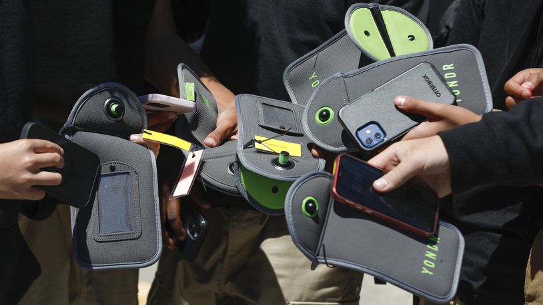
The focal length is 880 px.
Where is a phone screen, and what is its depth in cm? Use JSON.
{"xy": [390, 202], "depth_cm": 98.8}
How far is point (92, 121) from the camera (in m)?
1.05
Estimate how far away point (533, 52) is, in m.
1.07
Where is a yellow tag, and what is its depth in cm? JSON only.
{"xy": [167, 140], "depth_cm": 107.2}
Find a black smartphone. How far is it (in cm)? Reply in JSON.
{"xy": [383, 110], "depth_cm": 103.4}
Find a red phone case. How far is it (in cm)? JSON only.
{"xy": [375, 212], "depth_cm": 98.0}
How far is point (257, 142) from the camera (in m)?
1.10
